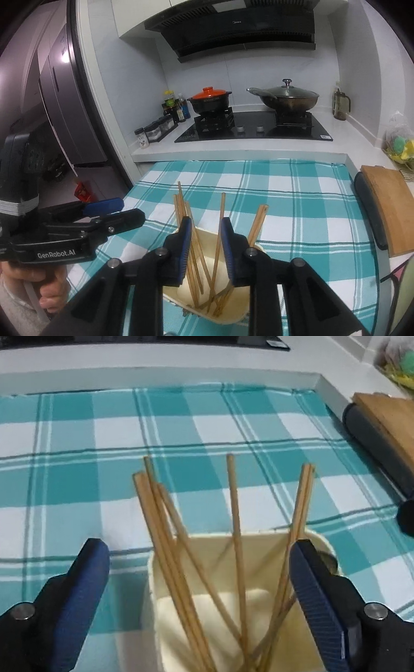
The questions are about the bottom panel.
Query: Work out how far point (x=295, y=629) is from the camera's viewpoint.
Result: 31.5 centimetres
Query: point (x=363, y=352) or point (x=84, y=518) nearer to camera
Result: point (x=84, y=518)
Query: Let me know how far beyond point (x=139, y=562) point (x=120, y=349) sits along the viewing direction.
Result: 19.3 centimetres
